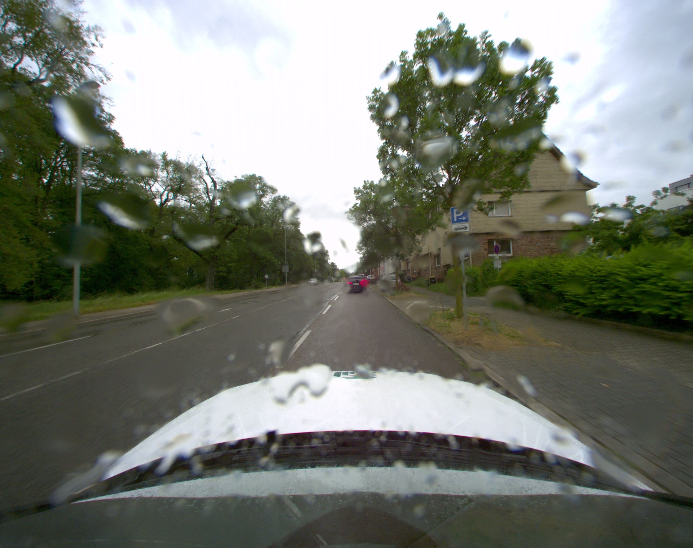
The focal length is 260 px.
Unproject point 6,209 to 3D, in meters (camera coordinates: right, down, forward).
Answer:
(-18.63, -3.34, 14.01)

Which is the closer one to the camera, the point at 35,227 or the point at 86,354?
the point at 86,354

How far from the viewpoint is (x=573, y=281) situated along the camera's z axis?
23.4ft

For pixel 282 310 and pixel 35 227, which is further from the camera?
pixel 35 227

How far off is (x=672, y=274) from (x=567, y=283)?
2.40m

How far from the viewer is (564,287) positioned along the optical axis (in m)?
7.31

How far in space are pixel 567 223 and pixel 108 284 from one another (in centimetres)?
4933

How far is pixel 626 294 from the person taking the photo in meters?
5.77

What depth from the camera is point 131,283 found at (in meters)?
33.9

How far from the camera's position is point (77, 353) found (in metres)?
5.47

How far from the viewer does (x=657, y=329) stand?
17.2ft

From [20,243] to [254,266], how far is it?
108 feet

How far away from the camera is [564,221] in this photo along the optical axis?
58.7 ft

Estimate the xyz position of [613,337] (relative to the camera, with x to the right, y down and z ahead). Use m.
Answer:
(5.19, 1.26, 5.13)

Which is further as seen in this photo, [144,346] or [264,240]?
[264,240]

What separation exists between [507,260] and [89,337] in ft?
69.6

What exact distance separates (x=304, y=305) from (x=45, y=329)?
9.30m

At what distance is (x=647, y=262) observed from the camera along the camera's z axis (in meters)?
5.37

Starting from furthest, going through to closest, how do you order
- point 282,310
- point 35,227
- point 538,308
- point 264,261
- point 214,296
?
point 264,261
point 214,296
point 35,227
point 282,310
point 538,308

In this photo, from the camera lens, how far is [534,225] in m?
17.8

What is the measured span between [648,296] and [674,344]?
4.04 ft

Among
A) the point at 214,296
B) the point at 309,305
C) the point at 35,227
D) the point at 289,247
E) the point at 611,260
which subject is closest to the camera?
the point at 611,260

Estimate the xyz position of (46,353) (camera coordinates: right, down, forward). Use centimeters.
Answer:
(-666, 175, 566)
